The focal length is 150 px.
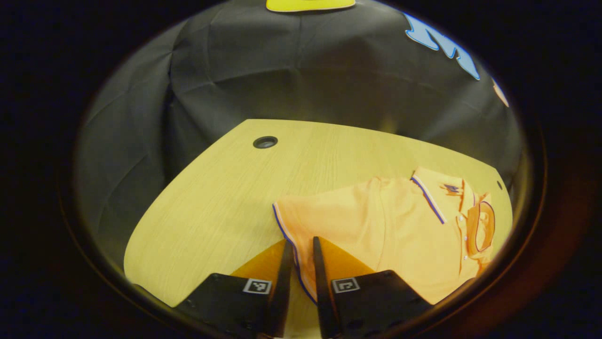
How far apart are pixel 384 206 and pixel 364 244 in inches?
2.54

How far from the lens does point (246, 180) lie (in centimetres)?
21.3

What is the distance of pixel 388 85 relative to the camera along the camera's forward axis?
27.0 cm

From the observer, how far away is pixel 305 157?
25.5 cm

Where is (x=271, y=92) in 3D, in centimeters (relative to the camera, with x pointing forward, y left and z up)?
(36.3, 8.5, 25.1)

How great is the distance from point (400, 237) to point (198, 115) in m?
0.707

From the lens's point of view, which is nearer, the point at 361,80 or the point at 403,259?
the point at 403,259

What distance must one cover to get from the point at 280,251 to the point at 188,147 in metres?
0.738

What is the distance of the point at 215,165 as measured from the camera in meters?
0.240

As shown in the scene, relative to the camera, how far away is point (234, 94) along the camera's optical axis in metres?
0.381

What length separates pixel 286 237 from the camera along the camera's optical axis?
0.137 m

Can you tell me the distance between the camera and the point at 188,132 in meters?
0.515

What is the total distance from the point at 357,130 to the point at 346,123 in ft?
0.143

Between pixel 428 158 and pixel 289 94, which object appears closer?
pixel 428 158

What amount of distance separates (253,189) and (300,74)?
33.8 cm

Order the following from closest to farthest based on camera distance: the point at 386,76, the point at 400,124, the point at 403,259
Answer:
the point at 403,259
the point at 386,76
the point at 400,124

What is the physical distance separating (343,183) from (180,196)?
25.7 centimetres

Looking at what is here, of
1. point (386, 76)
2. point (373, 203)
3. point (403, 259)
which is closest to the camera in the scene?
point (403, 259)

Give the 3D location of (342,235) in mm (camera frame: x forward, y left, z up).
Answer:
(149, -46, -82)

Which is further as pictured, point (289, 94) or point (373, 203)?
point (289, 94)

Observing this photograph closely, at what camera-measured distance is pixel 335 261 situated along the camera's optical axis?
92mm

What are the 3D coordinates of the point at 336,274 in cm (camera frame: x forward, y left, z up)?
(7.4, -2.3, -7.8)

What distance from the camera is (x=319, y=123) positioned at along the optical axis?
1.252ft
